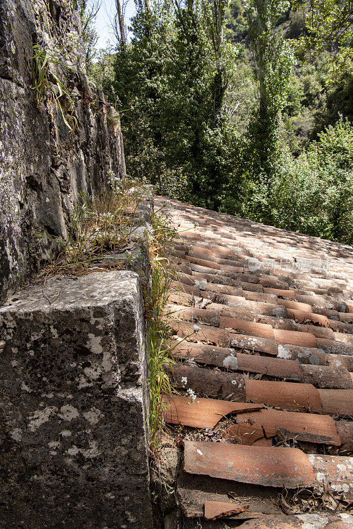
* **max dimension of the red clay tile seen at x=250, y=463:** 0.39 metres.
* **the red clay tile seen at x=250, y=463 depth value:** 1.22 metres.
